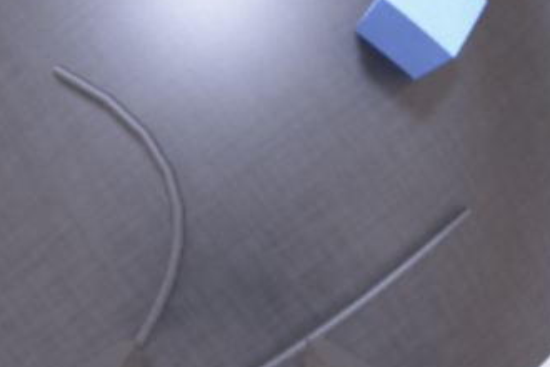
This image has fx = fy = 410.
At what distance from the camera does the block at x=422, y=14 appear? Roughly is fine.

Depth: 14 cm.

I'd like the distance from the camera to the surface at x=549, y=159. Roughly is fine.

18 cm from the camera.

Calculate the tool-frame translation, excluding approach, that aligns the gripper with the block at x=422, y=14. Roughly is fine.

8 cm to the right and 14 cm up.

